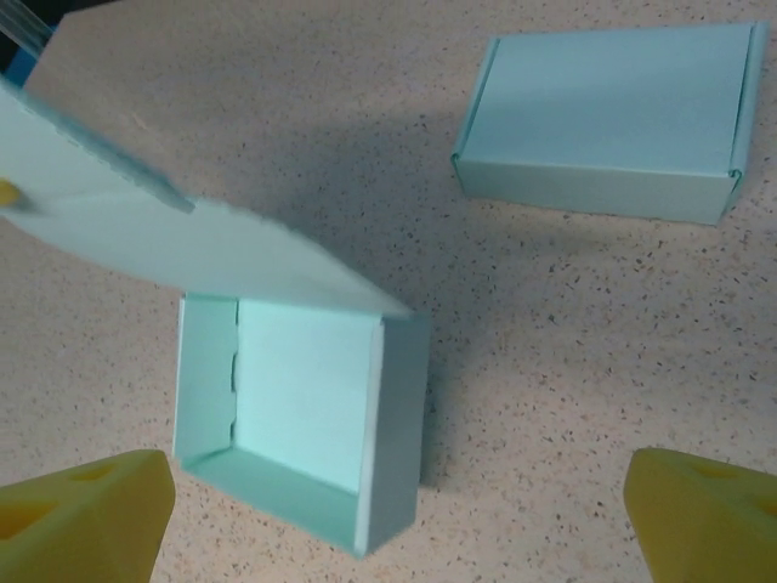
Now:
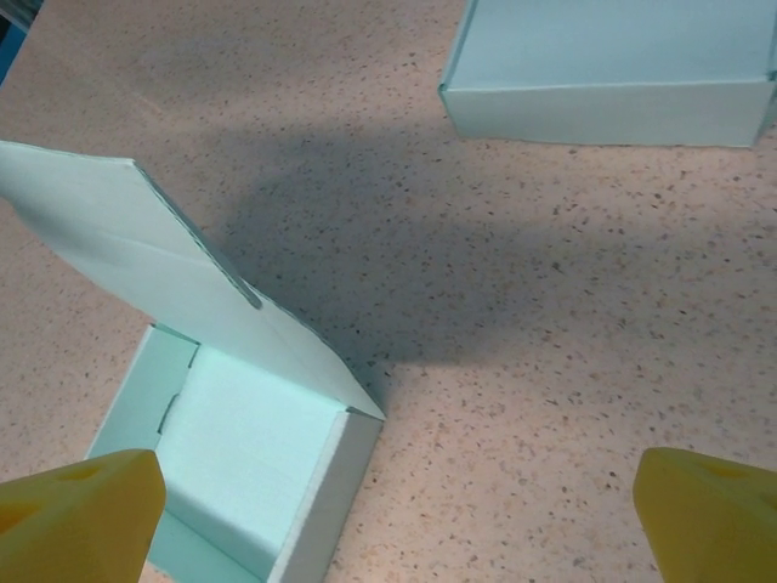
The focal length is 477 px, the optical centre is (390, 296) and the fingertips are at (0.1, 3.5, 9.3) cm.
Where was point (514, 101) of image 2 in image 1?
[518, 173]
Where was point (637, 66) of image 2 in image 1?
[624, 154]
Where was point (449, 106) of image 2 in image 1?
[459, 171]
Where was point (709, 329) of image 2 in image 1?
[681, 379]
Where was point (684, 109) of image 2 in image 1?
[662, 192]
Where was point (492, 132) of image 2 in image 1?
[495, 195]
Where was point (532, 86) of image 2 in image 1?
[534, 163]
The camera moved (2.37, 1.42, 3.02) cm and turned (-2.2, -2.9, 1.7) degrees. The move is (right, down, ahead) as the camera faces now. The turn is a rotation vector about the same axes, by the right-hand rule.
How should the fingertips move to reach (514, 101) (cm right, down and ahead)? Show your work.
In image 1: (518, 173)
Lens distortion: small
Without the rotation = (518, 173) rotated by (2.2, 2.9, -1.7) degrees = (542, 147)
Disparity in y = 147 − 101 = 46 px
Pixels from centre = 147 − 296 = -149 px
Depth = (focal length × move down − pixels from centre × move ahead) ÷ disparity = (477 × 1.42 − (-149) × 3.02) ÷ 46 = (677.34 − (-449.98)) ÷ 46 = 1127.32 ÷ 46 = 24.5 cm
Right of the camera = (x − centre x) × depth ÷ focal length = (514 − 390) × 24.5 ÷ 477 = 6.4 cm
Down from the camera = (y − centre y) × depth ÷ focal length = (101 − 296) × 24.5 ÷ 477 = -10.0 cm
From the fingertips = (right, down, depth) − fingertips = (6.4, -10.0, 24.5) − (0.1, 3.5, 9.3) = (6.3, -13.5, 15.2) cm
Would closing now pinch that exact spot? no
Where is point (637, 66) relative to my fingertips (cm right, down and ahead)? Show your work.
In image 1: (624, 154)
Lens distortion: small
Without the rotation = (624, 154) rotated by (2.2, 2.9, -1.7) degrees = (653, 122)
Disparity in y = 122 − 66 = 56 px
Pixels from centre = 122 − 296 = -174 px
Depth = (focal length × move down − pixels from centre × move ahead) ÷ disparity = (477 × 1.42 − (-174) × 3.02) ÷ 56 = (677.34 − (-525.48)) ÷ 56 = 1202.82 ÷ 56 = 21.5 cm
Right of the camera ≈ 11.4 cm
Down from the camera ≈ -10.5 cm
From the fingertips = (right, down, depth) − fingertips = (11.4, -10.5, 21.5) − (0.1, 3.5, 9.3) = (11.3, -14.0, 12.2) cm
Would closing now pinch that exact spot? no
